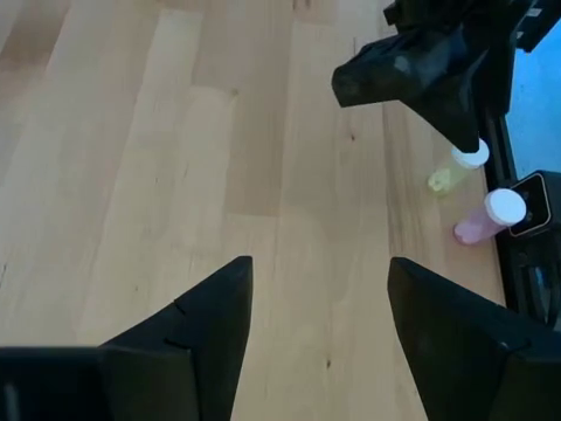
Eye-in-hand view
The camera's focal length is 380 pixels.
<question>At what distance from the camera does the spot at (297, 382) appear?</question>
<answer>271 mm, roughly.</answer>
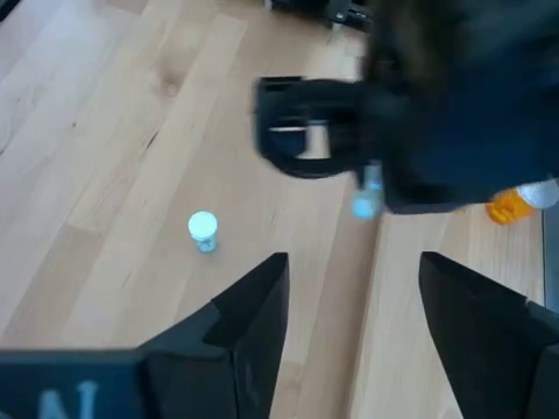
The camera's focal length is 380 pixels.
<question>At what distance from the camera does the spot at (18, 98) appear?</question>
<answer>465 mm, roughly.</answer>
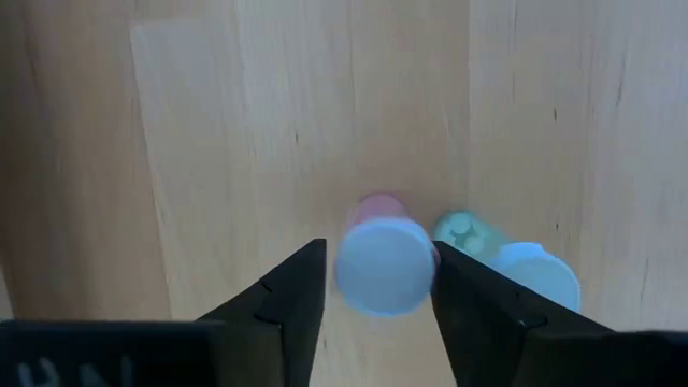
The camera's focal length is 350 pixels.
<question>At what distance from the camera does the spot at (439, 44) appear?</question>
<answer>137 mm, roughly.</answer>
